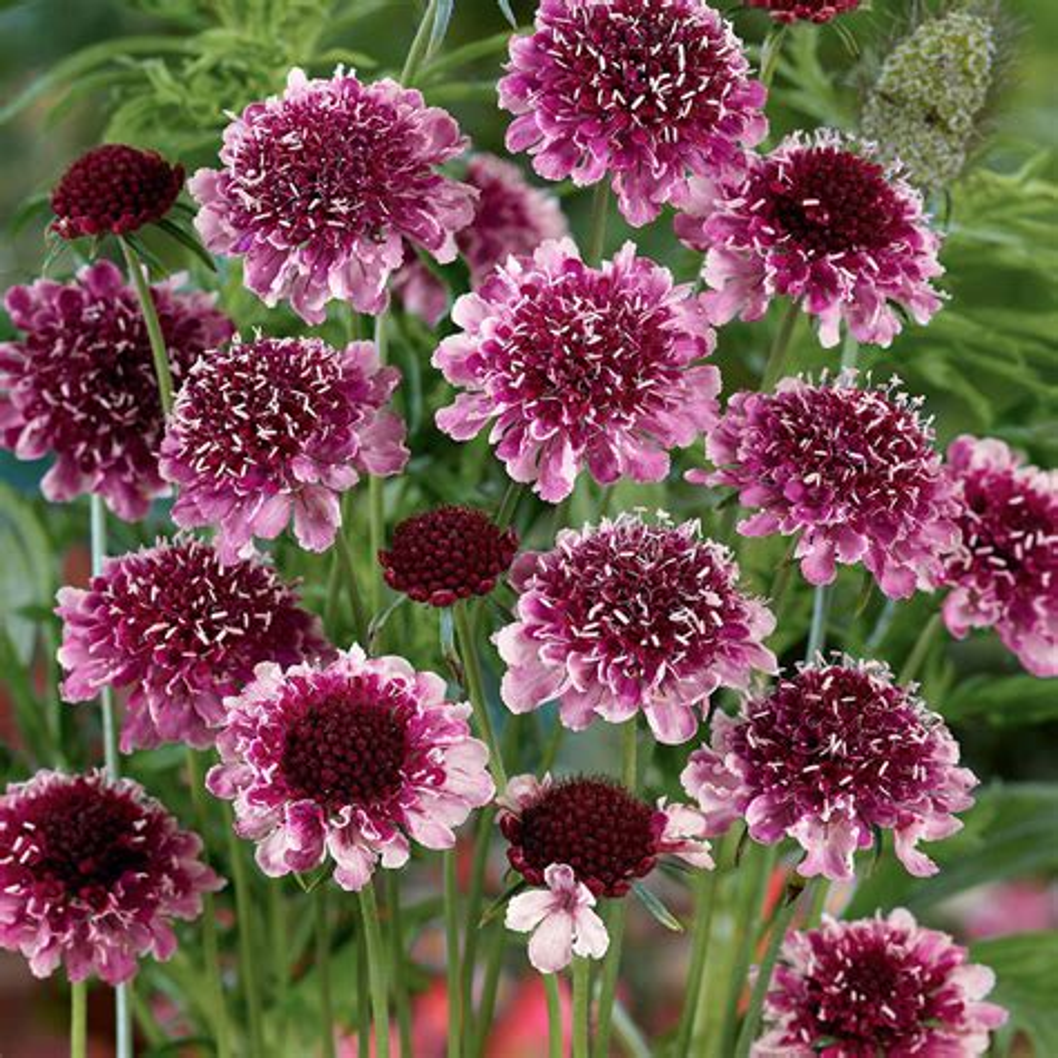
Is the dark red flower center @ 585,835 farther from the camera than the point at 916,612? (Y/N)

N

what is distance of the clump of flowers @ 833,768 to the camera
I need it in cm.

Its depth is about 51.4 cm.

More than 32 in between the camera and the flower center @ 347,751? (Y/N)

N

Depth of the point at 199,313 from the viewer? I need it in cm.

Roughly 60.7 cm from the viewpoint.

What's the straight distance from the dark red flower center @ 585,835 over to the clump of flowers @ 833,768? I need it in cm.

The distance is about 5.0 cm.

